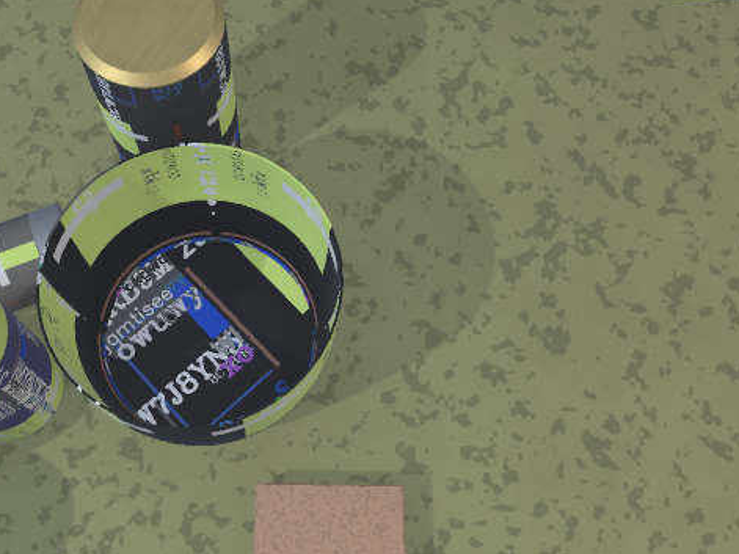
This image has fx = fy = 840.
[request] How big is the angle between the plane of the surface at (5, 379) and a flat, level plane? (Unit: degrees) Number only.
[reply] 90
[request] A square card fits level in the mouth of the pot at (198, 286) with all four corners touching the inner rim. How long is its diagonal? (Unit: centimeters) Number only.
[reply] 12.5
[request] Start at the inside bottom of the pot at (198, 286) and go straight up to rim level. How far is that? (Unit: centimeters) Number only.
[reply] 8.4
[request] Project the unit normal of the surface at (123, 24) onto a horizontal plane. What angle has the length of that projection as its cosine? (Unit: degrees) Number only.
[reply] 90
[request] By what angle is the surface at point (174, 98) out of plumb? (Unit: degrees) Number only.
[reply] 0
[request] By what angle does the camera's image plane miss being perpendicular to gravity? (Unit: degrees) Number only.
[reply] 22
